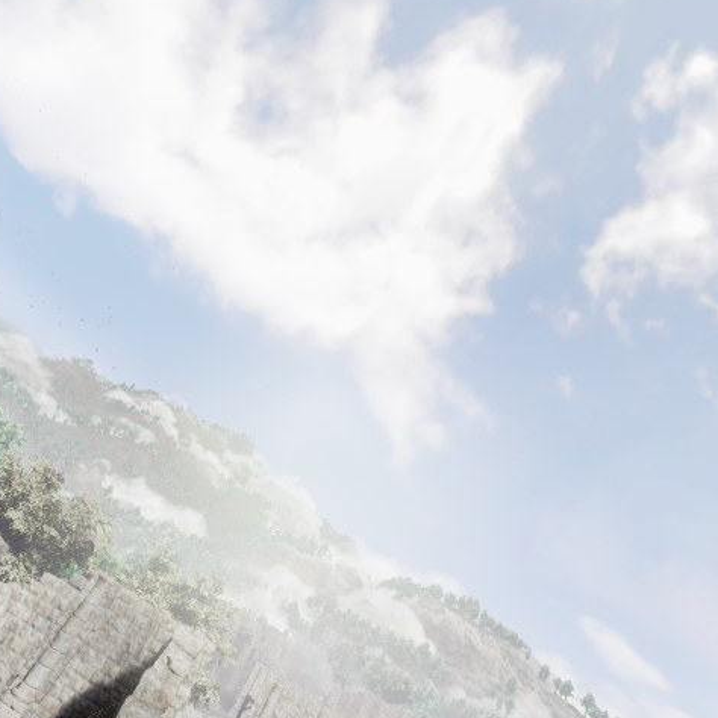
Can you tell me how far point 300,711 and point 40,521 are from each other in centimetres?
2070

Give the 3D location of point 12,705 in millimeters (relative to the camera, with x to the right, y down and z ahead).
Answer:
(-12746, 12725, 16410)

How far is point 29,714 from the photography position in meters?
16.8

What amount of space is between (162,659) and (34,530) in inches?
657

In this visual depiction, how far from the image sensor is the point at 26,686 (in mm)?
16860

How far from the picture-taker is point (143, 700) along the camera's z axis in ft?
29.4

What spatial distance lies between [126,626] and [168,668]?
1117 cm

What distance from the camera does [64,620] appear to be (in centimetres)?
1846

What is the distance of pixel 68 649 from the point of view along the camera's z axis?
18.1m

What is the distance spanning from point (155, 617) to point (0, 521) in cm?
1030

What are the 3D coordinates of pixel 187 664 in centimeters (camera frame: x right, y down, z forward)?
(-411, 721, 1093)

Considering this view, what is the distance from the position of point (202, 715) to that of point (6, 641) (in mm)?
44089

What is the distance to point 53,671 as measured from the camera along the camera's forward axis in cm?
1759

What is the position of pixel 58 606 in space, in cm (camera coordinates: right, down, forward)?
(-1255, 1032, 1881)

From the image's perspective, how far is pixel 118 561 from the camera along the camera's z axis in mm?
30675

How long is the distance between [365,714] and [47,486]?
50961 millimetres

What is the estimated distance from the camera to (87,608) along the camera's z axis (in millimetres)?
18685

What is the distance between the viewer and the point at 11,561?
71.9ft
